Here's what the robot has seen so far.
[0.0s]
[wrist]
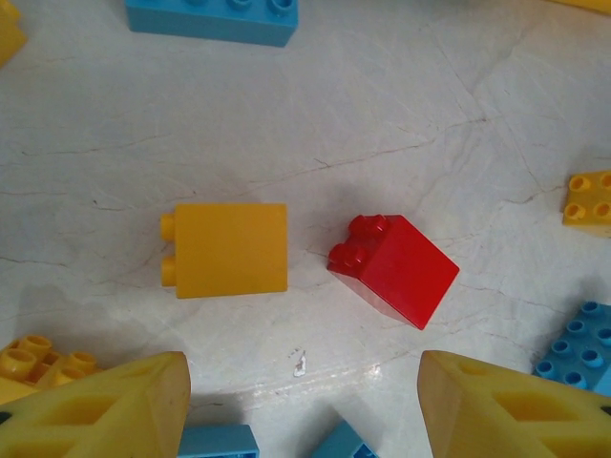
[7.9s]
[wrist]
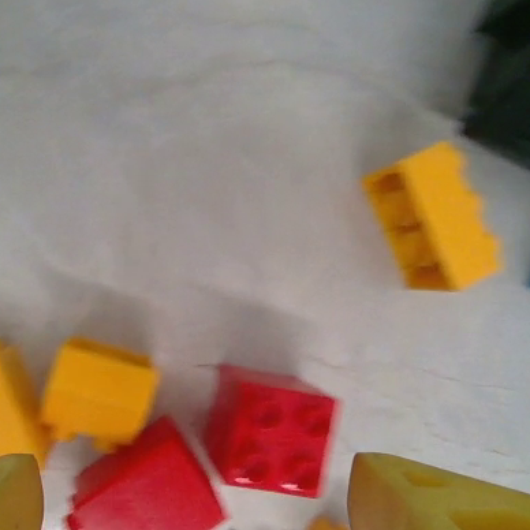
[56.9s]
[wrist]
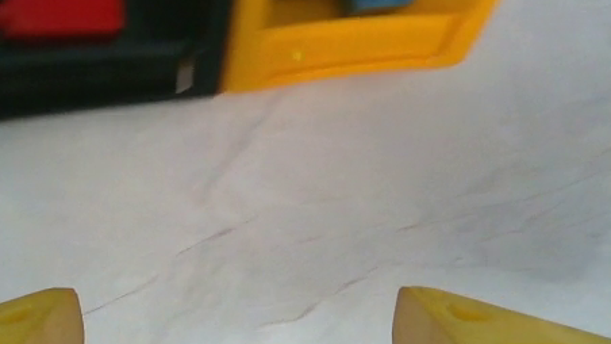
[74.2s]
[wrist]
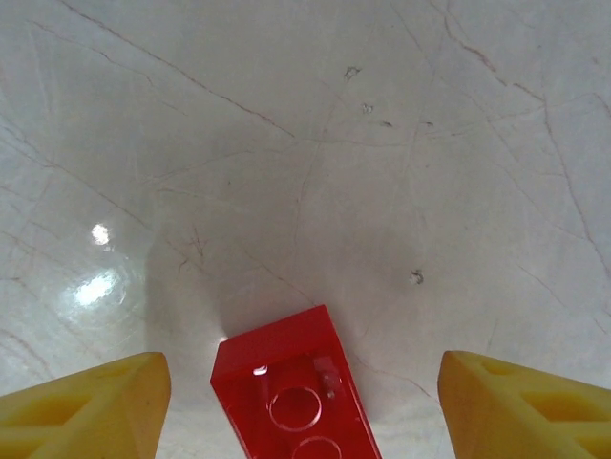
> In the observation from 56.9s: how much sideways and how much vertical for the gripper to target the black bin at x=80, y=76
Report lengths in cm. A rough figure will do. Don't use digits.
Five centimetres to the left and one centimetre up
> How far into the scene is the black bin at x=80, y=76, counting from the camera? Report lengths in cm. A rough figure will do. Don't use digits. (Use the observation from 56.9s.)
Eighteen centimetres
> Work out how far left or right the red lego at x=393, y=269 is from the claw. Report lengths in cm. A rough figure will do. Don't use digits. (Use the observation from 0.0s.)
Four centimetres to the right
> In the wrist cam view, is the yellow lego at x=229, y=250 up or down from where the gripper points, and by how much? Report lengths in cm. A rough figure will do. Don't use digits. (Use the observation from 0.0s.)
One centimetre up
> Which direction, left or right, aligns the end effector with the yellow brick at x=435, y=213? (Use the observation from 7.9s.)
Right
